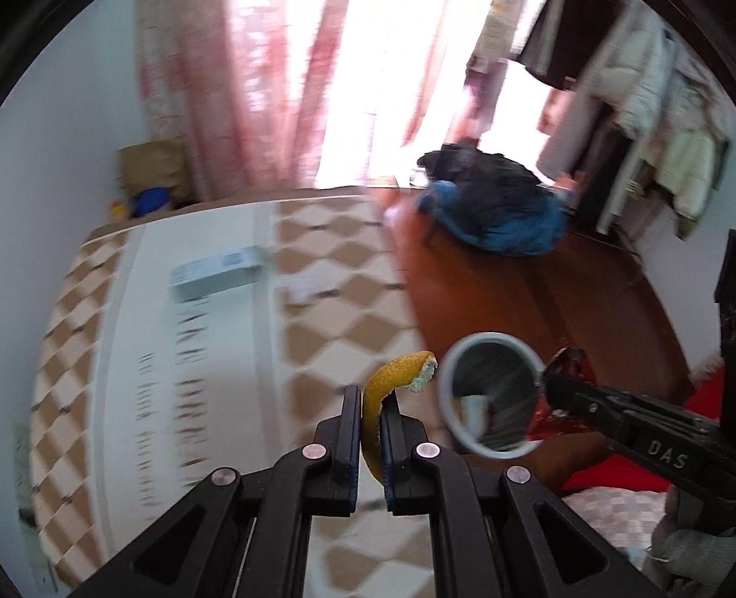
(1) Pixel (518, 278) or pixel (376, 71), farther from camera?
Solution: Pixel (518, 278).
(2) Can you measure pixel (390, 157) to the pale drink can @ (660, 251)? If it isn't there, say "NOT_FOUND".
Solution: NOT_FOUND
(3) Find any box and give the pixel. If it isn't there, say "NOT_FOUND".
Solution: (217, 275)
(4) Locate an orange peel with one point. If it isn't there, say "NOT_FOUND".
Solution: (389, 385)
